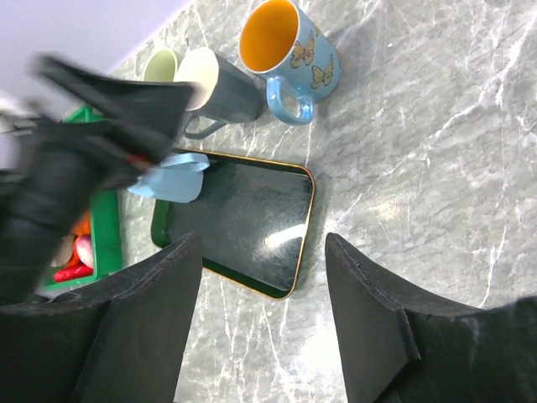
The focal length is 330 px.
Operator: After a quarter turn clockwise, is the light blue mug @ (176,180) above or below the handle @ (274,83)?
Robot: above
Operator: Suppose the light blue mug and the handle swapped spots. In the image, which side of the light blue mug would the handle then be on: left or right?
Robot: left
